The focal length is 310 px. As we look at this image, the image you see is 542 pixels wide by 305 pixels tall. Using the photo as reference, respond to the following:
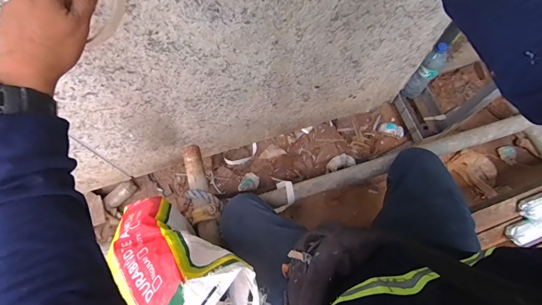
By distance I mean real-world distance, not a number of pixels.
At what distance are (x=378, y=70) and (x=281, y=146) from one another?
477 millimetres

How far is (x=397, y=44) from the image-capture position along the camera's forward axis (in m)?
0.859

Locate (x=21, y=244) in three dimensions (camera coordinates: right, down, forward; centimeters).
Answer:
(-19.6, 7.2, 24.4)

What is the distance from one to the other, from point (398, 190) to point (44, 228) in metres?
0.652

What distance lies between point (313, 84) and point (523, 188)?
100.7 centimetres

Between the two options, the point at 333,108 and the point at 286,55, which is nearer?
the point at 286,55

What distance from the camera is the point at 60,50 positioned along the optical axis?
0.311m

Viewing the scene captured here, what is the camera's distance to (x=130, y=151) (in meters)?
0.933

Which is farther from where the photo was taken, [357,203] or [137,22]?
[357,203]

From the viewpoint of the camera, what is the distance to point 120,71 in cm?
61.7

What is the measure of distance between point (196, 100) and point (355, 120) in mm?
674

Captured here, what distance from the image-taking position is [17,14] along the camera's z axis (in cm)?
30.8

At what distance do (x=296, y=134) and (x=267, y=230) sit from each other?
2.215 feet

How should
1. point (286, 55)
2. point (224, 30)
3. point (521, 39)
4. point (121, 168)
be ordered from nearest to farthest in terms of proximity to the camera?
point (521, 39) < point (224, 30) < point (286, 55) < point (121, 168)

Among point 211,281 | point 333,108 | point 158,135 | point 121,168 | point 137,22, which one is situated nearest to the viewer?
point 211,281

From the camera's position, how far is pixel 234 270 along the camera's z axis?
1.533 feet

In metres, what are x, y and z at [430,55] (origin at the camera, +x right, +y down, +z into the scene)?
(0.552, -0.335, 1.075)

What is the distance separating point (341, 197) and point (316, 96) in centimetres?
43.2

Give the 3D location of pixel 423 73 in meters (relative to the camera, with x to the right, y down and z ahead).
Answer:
(0.553, -0.287, 1.128)

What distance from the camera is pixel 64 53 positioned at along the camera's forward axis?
314mm

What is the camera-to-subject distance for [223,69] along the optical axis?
2.344 ft

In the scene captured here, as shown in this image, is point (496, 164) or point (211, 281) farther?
point (496, 164)

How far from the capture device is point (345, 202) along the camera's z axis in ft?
3.906
